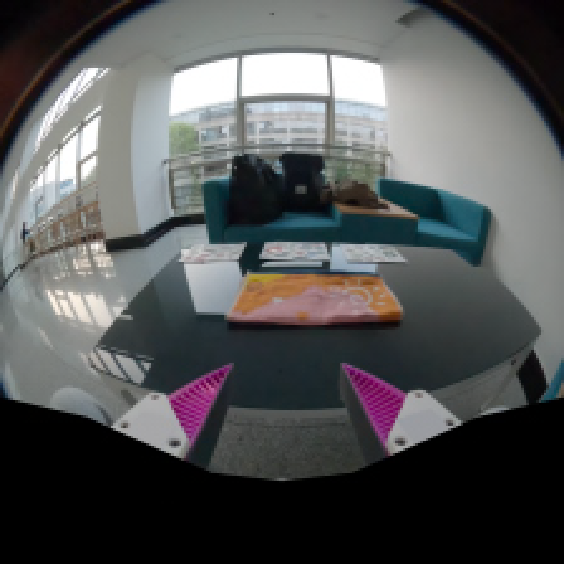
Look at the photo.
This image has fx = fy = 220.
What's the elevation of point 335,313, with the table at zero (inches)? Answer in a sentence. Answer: It's 0.7 in up.
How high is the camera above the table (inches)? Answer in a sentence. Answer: It's 10.6 in up.
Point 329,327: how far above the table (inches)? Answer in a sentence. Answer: Its height is 0.0 in.
